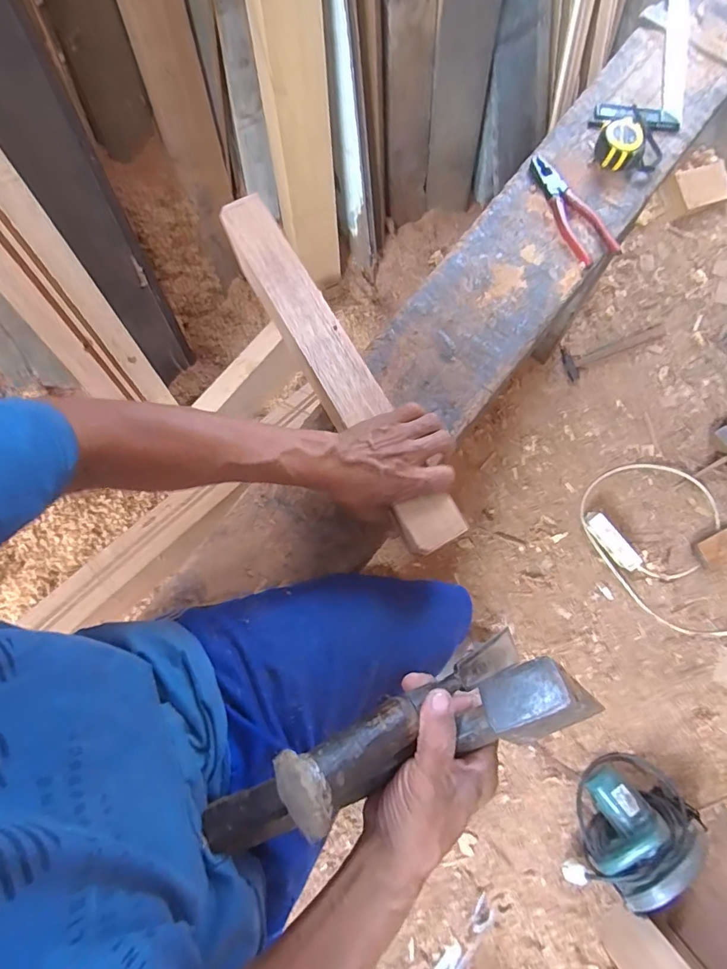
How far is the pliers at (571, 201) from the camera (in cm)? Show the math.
Edge pixels: (537, 154), (612, 253)
Physical size parallel to the image plane: about 18.3 cm
Apparent size = sqrt((612 - 537)^2 + (253 - 154)^2) = 124 px
Focal length: about 480 px
Distance = focal length * physical size / apparent size = 480 * 18.3 / 124 = 70.8 cm
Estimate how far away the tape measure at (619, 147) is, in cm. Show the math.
Edge pixels: (619, 118), (619, 171)
Physical size parallel to the image plane: about 7.9 cm
Apparent size = 171 - 118 = 53 px
Distance = focal length * physical size / apparent size = 480 * 7.9 / 53 = 71.5 cm
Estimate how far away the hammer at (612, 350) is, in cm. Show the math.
Edge pixels: (561, 359), (664, 334)
Physical size parallel to the image plane: about 28.9 cm
Apparent size = sqrt((664 - 561)^2 + (359 - 334)^2) = 106 px
Distance = focal length * physical size / apparent size = 480 * 28.9 / 106 = 130.9 cm
